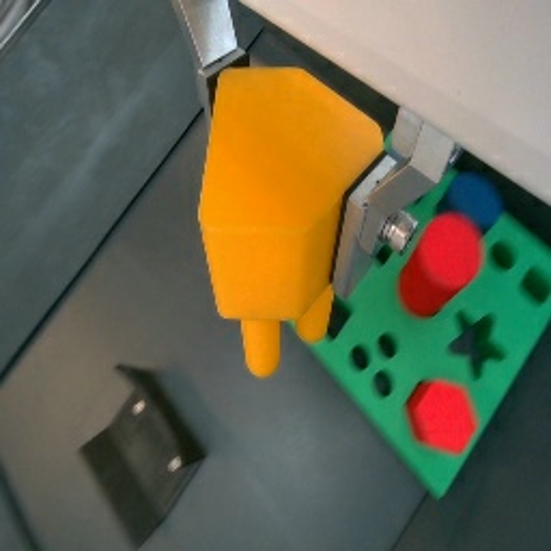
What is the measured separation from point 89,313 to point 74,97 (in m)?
0.230

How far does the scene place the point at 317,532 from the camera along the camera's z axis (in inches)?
15.24

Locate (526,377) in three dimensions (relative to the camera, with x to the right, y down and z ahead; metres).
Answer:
(0.282, 0.084, 0.365)

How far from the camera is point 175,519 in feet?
1.365

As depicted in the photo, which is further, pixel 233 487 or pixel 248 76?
pixel 233 487

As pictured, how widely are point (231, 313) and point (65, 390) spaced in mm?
458

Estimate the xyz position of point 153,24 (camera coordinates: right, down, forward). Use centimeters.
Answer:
(-16.8, -27.5, 48.6)

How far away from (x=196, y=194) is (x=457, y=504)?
1.435ft

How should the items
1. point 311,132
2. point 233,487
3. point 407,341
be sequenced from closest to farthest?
point 311,132
point 407,341
point 233,487

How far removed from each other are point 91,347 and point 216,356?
7.45 inches

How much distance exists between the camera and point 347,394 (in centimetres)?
41.3

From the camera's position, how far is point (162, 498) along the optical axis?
1.369ft

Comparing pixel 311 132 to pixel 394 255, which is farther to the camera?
pixel 394 255

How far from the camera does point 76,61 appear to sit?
0.458 metres

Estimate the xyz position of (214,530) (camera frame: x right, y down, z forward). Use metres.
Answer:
(-0.067, 0.233, 0.406)

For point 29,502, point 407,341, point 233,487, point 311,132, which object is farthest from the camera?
point 29,502

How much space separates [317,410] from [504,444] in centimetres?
19.8

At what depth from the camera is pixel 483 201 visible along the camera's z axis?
33.4 centimetres

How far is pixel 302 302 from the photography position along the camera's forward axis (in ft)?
0.414

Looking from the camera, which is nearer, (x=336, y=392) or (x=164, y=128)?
(x=336, y=392)

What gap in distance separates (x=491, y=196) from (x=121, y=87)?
485 millimetres

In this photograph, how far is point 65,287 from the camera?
503mm

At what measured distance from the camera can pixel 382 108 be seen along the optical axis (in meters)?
0.460
